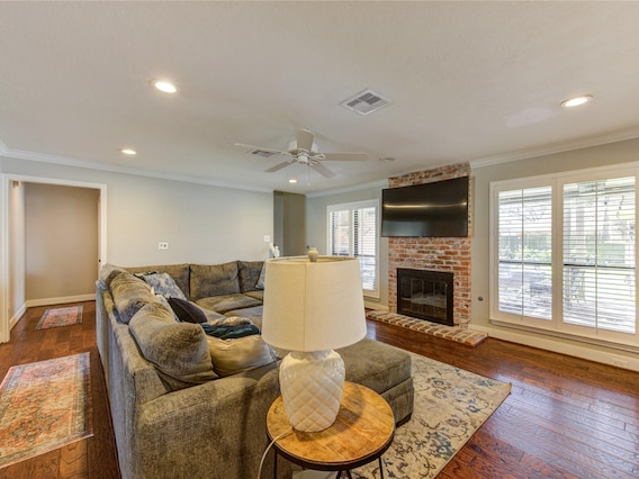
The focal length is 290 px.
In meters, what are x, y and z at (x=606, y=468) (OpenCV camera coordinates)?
(1.69, 1.34, 1.67)

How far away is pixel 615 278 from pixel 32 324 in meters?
7.49

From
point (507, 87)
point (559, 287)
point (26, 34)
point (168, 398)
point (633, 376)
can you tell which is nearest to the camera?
point (168, 398)

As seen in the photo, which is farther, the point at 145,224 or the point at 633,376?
the point at 145,224

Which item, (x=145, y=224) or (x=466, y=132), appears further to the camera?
(x=145, y=224)

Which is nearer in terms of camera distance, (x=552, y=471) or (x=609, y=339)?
(x=552, y=471)

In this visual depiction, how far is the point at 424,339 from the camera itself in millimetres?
3846

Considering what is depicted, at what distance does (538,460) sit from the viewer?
5.71 ft

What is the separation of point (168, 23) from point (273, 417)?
6.30ft

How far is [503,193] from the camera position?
12.3ft

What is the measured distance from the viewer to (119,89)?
2129mm

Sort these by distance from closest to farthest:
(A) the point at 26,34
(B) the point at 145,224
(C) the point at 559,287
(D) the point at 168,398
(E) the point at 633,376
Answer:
(D) the point at 168,398 < (A) the point at 26,34 < (E) the point at 633,376 < (C) the point at 559,287 < (B) the point at 145,224

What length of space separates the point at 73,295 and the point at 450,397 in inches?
276

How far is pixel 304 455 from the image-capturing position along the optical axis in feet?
3.30

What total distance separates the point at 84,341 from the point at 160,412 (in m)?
3.58

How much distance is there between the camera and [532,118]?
8.34 feet

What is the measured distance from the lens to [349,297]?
1.10 meters

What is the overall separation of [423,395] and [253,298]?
260 centimetres

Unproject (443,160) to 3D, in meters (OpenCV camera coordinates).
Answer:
(1.71, -1.09, 3.97)

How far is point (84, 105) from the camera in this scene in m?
2.40

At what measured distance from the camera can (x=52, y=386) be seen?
2644 mm

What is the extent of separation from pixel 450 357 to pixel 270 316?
2.88m

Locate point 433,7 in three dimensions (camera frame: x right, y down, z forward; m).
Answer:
(0.53, -1.07, 1.34)
